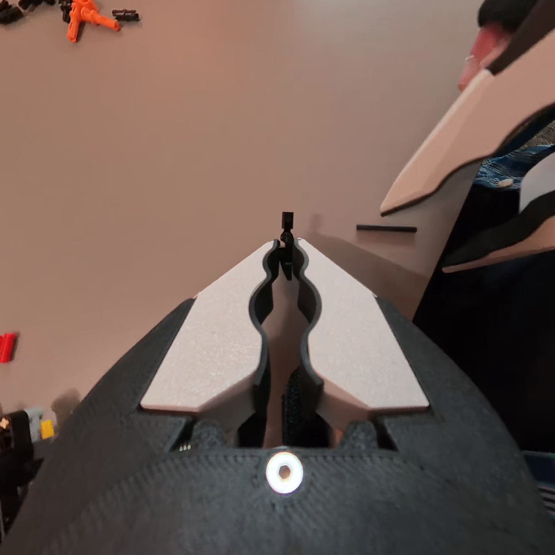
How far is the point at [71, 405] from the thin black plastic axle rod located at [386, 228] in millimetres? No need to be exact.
192 millimeters

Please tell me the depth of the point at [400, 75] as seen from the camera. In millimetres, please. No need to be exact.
173 millimeters

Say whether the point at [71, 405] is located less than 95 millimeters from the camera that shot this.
No

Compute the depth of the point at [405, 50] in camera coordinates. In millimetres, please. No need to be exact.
175 millimeters

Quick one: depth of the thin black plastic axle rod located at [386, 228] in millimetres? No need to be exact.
157 millimeters

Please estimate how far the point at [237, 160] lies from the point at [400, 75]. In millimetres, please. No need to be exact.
113 millimeters

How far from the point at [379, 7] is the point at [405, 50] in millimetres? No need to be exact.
37 millimeters

